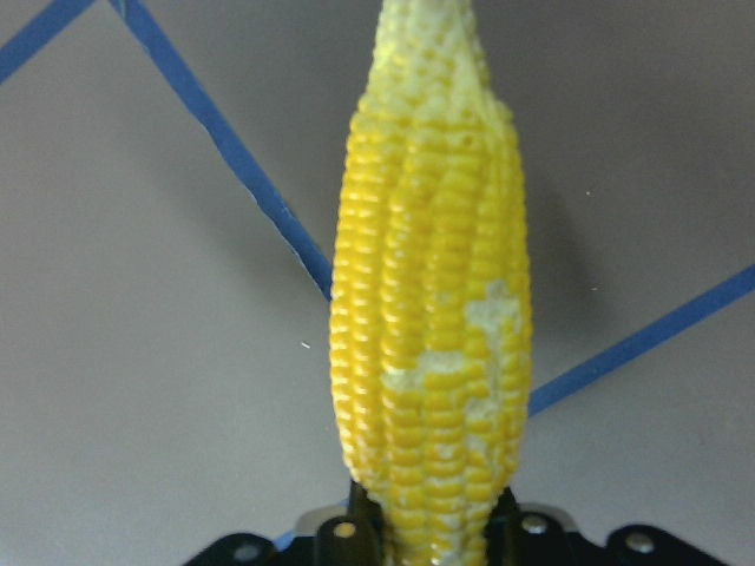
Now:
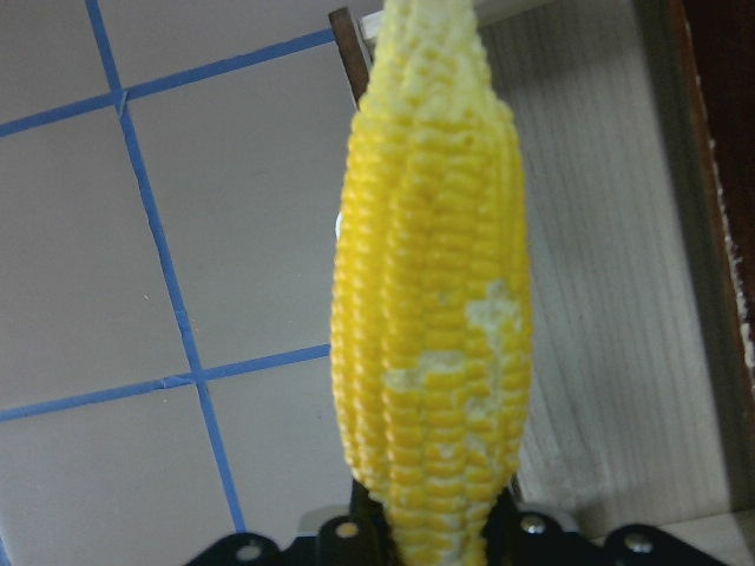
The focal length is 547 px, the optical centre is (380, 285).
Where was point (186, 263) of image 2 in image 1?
hidden
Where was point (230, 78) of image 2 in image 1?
out of view
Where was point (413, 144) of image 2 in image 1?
moved
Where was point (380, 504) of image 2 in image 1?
moved
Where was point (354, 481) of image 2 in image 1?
on the gripper
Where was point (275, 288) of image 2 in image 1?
hidden
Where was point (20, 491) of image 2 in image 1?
out of view
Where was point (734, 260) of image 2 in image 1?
out of view
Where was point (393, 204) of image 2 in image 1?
moved
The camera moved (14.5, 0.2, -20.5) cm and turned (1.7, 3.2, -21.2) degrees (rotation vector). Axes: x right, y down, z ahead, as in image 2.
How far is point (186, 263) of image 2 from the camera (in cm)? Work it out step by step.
Same point in image 1: hidden, so can't triangulate
Depth ~ 46.4 cm
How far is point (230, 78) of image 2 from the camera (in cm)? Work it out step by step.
Same point in image 1: out of view, so can't triangulate
Depth ~ 43.6 cm
